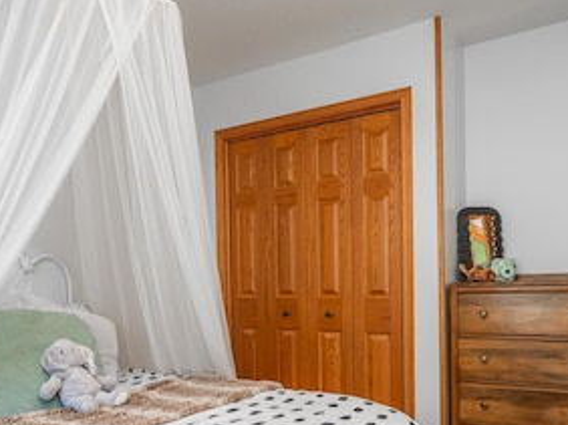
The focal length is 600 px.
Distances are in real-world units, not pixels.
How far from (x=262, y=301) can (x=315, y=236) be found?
0.60 metres

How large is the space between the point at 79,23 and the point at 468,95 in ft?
9.08

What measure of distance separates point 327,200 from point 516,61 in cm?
136

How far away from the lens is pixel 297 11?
334 centimetres

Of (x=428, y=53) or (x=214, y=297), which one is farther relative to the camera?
(x=428, y=53)

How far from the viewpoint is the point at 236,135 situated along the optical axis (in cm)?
428

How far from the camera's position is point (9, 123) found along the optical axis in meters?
1.61

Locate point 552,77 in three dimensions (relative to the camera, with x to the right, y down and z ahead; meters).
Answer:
(1.52, -0.75, 3.72)

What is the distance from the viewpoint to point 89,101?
182 centimetres

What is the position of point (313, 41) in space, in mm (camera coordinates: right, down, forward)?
(156, -1005, 3772)

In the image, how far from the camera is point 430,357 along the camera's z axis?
11.2 ft

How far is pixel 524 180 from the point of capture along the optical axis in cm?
375

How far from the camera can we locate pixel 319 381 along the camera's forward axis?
3810 mm

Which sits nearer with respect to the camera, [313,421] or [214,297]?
[313,421]

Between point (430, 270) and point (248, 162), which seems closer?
point (430, 270)

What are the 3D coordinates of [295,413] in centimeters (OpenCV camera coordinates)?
(3, 68, 196)

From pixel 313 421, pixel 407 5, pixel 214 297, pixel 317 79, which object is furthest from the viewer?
pixel 317 79

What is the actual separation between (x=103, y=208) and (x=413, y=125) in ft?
6.21

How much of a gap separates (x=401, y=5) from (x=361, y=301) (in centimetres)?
166

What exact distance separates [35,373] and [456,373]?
223 centimetres

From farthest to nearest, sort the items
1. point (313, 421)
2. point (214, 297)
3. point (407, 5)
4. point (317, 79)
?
point (317, 79) > point (407, 5) > point (214, 297) > point (313, 421)

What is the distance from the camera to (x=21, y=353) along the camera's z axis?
6.95 ft

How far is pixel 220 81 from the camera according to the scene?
14.5 ft
